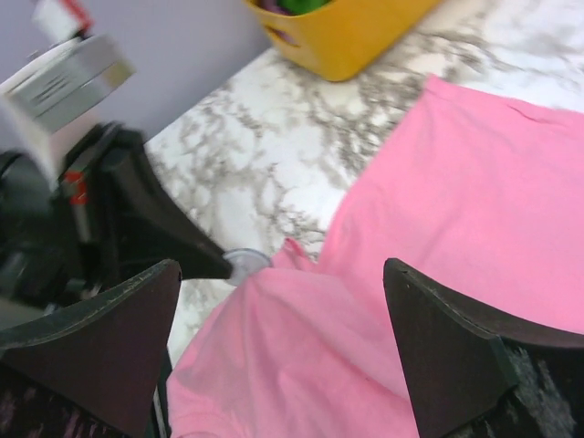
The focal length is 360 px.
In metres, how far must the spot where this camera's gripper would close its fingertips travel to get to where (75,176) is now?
0.12

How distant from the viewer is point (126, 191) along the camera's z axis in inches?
8.17

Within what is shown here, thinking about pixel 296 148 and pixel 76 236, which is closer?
pixel 76 236

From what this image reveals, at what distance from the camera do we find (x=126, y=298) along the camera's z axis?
101 mm

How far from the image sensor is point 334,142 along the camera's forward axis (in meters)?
0.45

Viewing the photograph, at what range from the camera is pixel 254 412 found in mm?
322

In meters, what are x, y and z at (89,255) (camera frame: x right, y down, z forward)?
(-0.132, 0.023, 0.230)

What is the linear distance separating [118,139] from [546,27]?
466 mm

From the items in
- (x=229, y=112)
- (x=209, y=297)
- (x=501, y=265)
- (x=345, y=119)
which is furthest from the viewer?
(x=229, y=112)

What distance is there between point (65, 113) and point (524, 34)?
476mm

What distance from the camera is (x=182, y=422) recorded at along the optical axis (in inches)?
13.74

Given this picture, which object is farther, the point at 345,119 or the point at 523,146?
the point at 345,119

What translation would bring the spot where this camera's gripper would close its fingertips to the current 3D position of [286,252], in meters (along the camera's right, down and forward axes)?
(-0.003, 0.015, 0.250)

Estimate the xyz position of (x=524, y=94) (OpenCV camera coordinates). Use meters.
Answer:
(0.242, -0.133, 0.373)

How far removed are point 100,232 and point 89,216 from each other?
0.047ft

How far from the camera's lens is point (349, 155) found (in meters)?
0.43

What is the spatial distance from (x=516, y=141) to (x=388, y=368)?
253 mm

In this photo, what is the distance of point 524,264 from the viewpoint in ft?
0.97

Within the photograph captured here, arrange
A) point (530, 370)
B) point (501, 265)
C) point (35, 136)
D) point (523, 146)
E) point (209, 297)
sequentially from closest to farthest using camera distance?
point (530, 370) < point (35, 136) < point (501, 265) < point (523, 146) < point (209, 297)

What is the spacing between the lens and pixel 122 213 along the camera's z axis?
224mm

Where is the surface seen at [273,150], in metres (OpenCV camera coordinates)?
(-0.029, -0.097, 0.492)

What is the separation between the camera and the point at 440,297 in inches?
3.86

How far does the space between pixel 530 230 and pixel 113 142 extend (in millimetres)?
332

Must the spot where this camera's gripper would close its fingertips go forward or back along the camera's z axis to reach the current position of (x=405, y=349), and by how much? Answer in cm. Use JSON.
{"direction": "back", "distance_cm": 2.8}

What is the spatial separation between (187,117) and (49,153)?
0.47m

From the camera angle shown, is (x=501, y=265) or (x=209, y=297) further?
(x=209, y=297)

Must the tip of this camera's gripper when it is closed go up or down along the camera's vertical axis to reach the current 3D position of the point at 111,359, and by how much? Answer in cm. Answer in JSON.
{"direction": "down", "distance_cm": 1.7}
